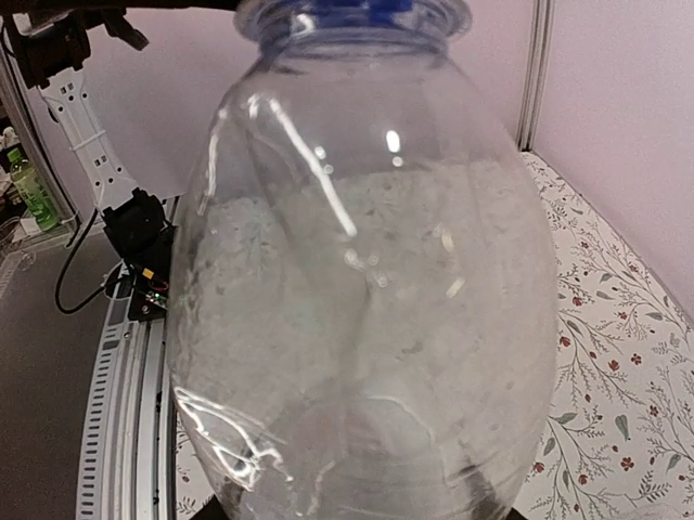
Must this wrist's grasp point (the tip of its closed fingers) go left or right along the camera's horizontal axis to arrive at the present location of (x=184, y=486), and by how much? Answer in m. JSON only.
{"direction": "left", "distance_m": 0.171}

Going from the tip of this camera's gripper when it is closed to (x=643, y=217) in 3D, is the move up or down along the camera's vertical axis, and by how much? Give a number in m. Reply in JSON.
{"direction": "up", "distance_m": 0.121}

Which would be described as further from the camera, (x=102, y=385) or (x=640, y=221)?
(x=640, y=221)

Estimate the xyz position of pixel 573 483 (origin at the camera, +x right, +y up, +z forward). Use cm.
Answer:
(22.7, -22.7, 27.7)

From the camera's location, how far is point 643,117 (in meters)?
0.426

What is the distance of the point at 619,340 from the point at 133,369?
24.97 inches

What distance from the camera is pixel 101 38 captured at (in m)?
0.445

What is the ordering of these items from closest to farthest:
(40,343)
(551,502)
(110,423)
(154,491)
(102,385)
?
(551,502)
(154,491)
(110,423)
(102,385)
(40,343)

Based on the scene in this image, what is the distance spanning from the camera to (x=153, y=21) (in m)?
0.458

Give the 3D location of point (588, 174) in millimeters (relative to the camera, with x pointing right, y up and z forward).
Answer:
(460, 160, 595)

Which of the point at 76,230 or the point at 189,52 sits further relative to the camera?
the point at 76,230

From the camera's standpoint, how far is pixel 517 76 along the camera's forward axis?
663 mm

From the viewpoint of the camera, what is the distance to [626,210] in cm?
51.5

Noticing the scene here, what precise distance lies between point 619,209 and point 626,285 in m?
0.167

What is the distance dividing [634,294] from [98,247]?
925 millimetres

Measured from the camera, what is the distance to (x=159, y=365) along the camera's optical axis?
0.416 m

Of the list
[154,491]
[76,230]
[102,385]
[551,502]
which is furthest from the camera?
[76,230]

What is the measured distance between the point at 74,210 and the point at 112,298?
0.978 ft

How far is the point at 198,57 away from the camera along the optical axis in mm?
524

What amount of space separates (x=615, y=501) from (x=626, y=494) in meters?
0.016

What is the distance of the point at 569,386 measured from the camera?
1.166ft

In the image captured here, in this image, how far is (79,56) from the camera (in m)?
0.312

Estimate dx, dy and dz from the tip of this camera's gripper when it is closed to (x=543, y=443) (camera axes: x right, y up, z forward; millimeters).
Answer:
(202, -141, 222)

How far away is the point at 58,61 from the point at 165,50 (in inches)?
9.28

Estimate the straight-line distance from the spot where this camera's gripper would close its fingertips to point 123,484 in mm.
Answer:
380

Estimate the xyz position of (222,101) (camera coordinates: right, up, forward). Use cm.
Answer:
(-22.1, 27.7, 58.8)
